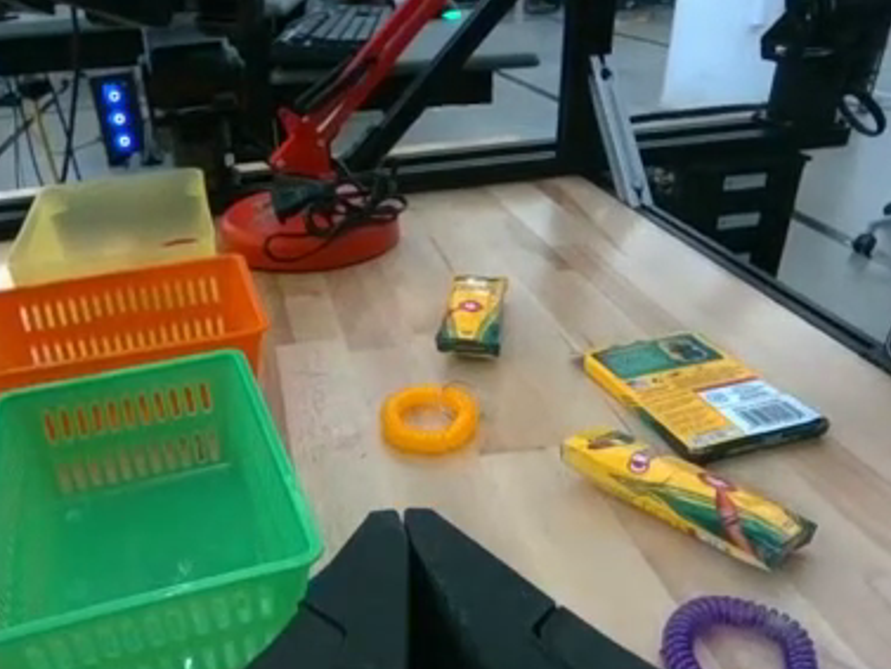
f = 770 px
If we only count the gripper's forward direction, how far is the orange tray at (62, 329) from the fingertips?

roughly 34.2 cm

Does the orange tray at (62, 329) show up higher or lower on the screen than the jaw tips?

higher

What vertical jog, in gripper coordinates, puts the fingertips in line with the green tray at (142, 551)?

11.5 cm down

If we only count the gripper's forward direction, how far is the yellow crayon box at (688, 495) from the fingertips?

roughly 17.3 cm

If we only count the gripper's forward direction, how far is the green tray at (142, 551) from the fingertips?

roughly 18.9 cm

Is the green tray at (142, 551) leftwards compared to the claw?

yep

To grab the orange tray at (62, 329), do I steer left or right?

left

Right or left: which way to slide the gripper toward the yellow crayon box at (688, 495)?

right

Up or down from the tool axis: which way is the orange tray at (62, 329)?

down

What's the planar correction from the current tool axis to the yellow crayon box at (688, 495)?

12.8 cm right and 8.0 cm down

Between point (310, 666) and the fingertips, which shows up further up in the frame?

the fingertips

